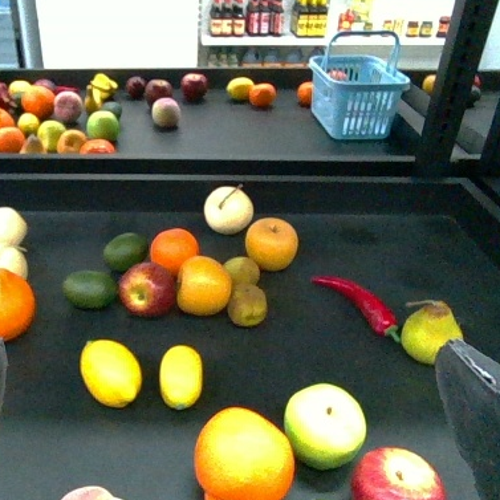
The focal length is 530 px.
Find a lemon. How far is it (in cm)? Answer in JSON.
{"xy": [110, 369], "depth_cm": 61.0}
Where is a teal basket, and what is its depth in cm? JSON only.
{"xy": [354, 108], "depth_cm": 138.2}
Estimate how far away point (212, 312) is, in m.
0.747
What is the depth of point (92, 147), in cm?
117.9
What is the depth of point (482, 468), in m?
0.089
